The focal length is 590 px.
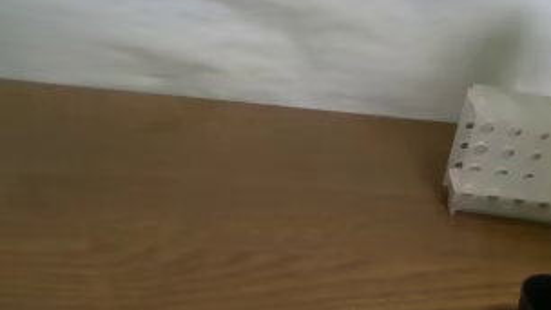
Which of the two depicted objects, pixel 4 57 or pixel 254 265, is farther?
pixel 4 57

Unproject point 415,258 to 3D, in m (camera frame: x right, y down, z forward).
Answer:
(0.103, 0.076, 0.418)

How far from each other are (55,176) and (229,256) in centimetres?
16.6

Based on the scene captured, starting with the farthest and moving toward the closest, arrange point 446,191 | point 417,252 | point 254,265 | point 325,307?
point 446,191, point 417,252, point 254,265, point 325,307

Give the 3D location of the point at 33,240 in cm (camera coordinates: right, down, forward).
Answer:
(-16.0, 5.7, 40.5)

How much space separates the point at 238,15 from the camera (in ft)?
1.976

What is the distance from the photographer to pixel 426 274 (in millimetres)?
404

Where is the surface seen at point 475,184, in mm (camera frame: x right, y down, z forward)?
(167, 24, 473)

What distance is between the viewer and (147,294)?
0.366 m

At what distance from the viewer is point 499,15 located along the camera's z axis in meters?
0.592

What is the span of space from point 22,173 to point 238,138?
186 millimetres

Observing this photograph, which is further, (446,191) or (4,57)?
(4,57)

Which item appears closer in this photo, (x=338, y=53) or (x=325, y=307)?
(x=325, y=307)

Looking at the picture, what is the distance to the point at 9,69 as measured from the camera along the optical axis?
63.6 centimetres

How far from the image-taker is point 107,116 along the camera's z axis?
578 mm

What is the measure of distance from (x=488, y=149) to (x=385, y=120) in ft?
0.603

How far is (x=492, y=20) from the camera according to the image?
0.596 m

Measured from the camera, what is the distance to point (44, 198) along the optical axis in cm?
44.8

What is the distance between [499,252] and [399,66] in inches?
10.08

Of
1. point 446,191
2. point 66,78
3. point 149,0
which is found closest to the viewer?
point 446,191

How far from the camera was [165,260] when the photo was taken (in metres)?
0.396

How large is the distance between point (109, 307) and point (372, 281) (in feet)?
0.552

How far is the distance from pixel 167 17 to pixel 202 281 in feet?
1.047
